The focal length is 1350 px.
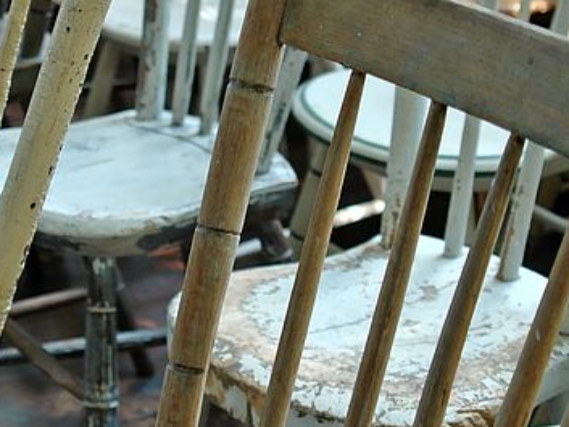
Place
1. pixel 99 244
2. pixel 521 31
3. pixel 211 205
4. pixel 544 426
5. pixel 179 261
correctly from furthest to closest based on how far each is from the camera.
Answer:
pixel 179 261 > pixel 99 244 > pixel 544 426 > pixel 211 205 > pixel 521 31

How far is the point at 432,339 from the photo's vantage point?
129cm

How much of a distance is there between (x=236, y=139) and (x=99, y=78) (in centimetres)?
145

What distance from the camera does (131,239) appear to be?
1.51 meters

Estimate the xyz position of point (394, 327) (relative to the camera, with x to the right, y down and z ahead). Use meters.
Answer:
(0.06, 0.07, 0.80)

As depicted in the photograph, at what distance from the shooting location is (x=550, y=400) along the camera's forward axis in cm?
130

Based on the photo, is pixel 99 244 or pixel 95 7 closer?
pixel 95 7

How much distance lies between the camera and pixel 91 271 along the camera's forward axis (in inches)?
62.2

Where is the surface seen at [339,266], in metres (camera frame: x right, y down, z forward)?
(0.06, 0.06, 1.43)

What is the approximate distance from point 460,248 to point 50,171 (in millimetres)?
617

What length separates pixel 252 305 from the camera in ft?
4.41

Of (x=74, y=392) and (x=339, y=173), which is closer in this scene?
(x=339, y=173)

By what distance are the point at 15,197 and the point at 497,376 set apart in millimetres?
504

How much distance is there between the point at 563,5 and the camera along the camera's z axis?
1277 mm

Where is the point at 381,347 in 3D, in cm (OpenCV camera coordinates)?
(6, 8, 80)

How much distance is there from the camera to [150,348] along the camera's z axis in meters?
2.24

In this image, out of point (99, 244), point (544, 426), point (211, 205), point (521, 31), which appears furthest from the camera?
point (99, 244)

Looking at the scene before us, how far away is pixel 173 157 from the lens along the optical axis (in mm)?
1712

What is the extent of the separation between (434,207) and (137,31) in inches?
37.1

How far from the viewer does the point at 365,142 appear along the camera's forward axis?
170cm

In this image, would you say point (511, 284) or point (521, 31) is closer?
point (521, 31)

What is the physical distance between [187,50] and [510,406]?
1134 mm

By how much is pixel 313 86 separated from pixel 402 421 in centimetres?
84
